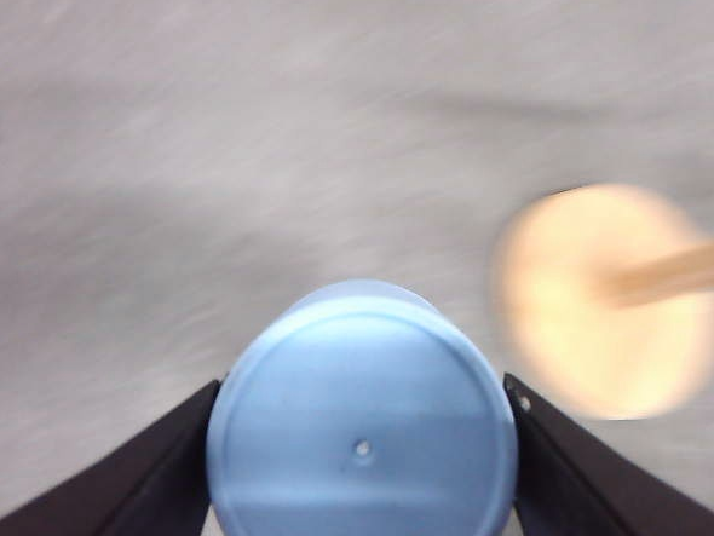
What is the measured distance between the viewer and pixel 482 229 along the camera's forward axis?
1.184 ft

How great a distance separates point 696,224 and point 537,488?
0.39 meters

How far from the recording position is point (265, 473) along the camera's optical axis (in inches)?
3.73

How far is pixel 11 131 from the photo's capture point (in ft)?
0.98

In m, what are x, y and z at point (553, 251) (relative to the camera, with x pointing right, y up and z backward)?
(0.127, 0.011, -0.356)

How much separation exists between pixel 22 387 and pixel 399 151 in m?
0.25

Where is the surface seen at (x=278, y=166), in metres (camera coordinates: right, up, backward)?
(-0.048, 0.062, -0.335)

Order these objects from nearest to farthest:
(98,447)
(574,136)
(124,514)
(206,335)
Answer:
(124,514)
(98,447)
(206,335)
(574,136)

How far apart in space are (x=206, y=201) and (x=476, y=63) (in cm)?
21.9

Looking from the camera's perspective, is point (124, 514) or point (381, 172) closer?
point (124, 514)

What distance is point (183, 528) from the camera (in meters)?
0.10

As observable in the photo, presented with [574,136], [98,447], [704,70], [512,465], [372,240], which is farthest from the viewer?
[704,70]

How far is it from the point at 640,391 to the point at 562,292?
0.257 feet

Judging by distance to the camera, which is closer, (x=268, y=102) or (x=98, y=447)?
(x=98, y=447)

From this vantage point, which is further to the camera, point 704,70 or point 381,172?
point 704,70

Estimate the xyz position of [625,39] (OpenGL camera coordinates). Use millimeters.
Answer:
(216, 185, -443)

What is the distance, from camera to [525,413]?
107 millimetres

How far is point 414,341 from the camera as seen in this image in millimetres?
97

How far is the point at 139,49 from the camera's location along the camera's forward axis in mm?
332

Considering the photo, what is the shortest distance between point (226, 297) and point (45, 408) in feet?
0.33

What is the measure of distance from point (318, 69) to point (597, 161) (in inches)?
8.32

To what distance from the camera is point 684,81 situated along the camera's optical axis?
1.468 ft

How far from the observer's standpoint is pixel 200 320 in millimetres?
299
